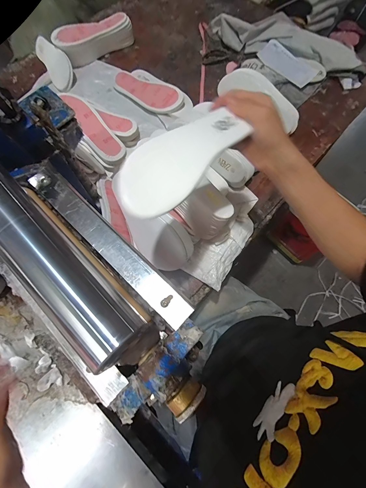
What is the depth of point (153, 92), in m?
0.663
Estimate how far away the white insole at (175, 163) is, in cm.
30.6
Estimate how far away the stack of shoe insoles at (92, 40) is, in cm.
72.6
